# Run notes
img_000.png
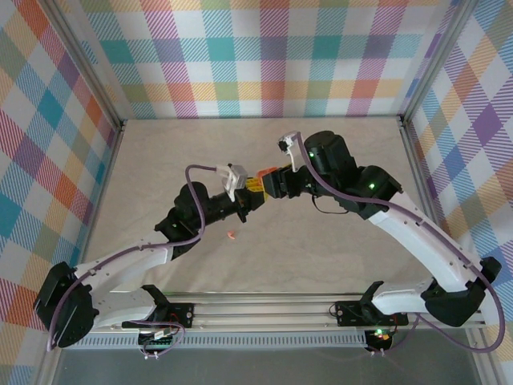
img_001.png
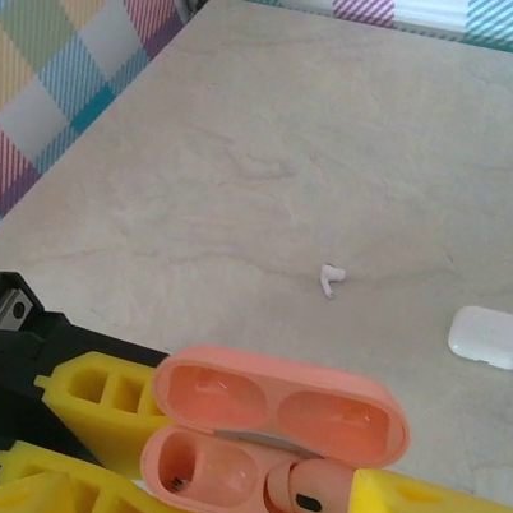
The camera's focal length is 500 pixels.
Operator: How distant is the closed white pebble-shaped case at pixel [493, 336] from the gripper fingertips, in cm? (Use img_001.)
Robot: It measures 37.6 centimeters.
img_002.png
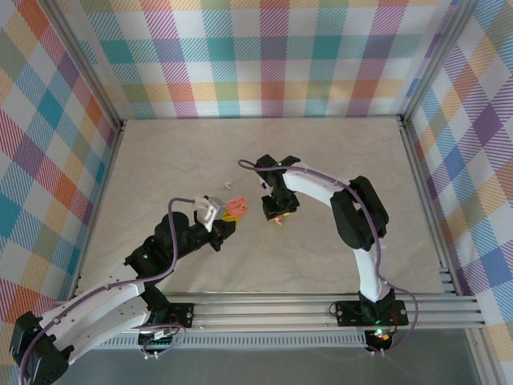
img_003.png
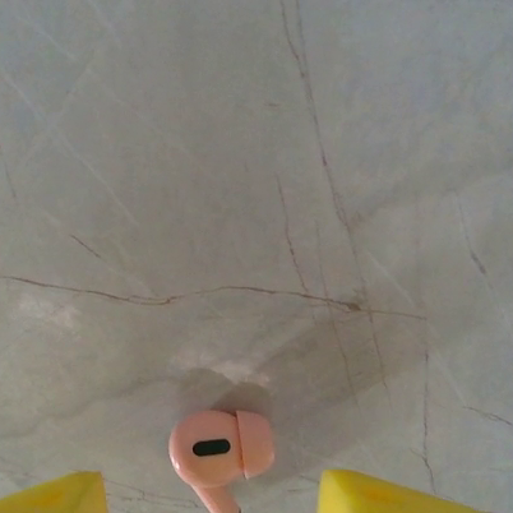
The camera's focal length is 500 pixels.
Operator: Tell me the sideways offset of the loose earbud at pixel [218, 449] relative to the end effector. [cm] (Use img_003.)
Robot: Just about 0.2 centimeters to the right.
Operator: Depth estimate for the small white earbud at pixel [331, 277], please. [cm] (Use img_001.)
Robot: Estimated at 47.4 centimeters.
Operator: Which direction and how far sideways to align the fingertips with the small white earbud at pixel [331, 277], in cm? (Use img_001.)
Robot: Maybe 11.9 centimeters to the right.
